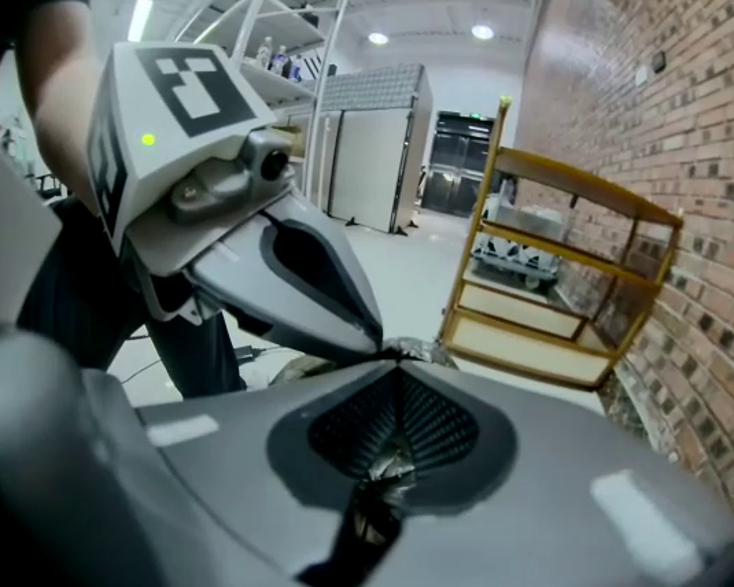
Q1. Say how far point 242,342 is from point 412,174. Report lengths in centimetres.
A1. 222.6 cm

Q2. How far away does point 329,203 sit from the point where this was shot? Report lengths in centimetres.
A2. Approximately 238.0 cm.

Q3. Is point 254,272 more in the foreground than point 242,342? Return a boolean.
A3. true

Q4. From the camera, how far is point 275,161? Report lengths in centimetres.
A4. 9.3 cm or so.

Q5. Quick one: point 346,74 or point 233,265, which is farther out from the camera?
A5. That would be point 346,74.

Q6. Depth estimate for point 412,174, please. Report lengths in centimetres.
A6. Estimated at 203.3 cm.

